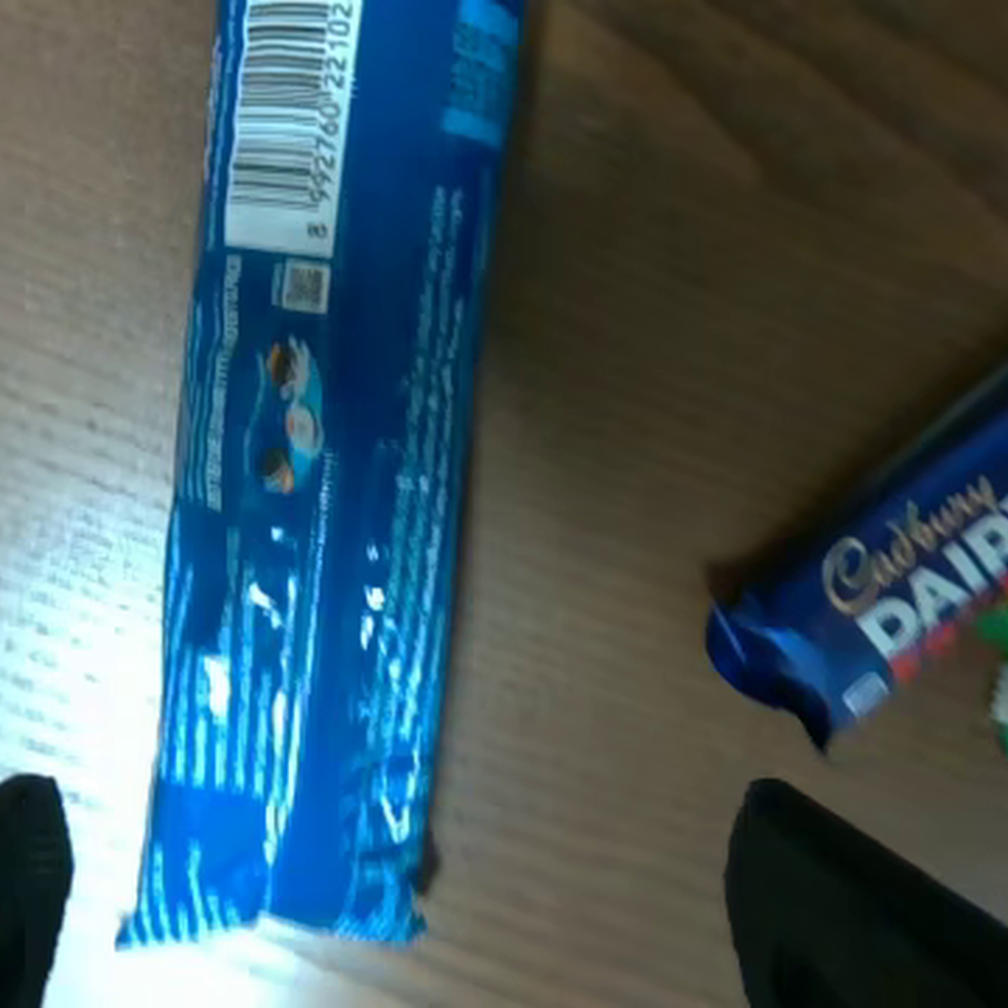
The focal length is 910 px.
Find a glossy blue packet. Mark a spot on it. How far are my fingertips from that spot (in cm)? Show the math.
Where the fingertips would meet: pixel (380, 826), depth: about 9.5 cm
Glossy blue packet: pixel (362, 85), depth: about 12.8 cm
Ahead = object depth - fingertip depth = 12.8 - 9.5 = 3.3 cm
Right of the fingertips: about -0.3 cm
Down from the fingertips: about -9.3 cm
Straight-line distance = sqrt(ahead^2 + right^2 + down^2) = sqrt(3.3^2 + (-0.3)^2 + (-9.3)^2) = 9.9 cm
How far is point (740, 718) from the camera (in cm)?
18.0
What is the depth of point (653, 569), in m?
0.173
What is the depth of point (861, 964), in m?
0.071
